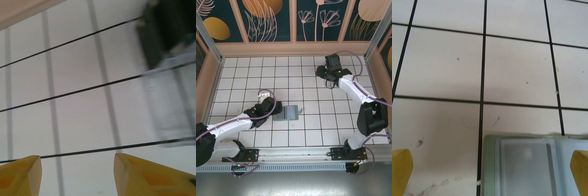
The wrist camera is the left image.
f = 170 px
Can you tell me the distance from the gripper's fingers to the rack @ (179, 103)?
Answer: 20.1 cm
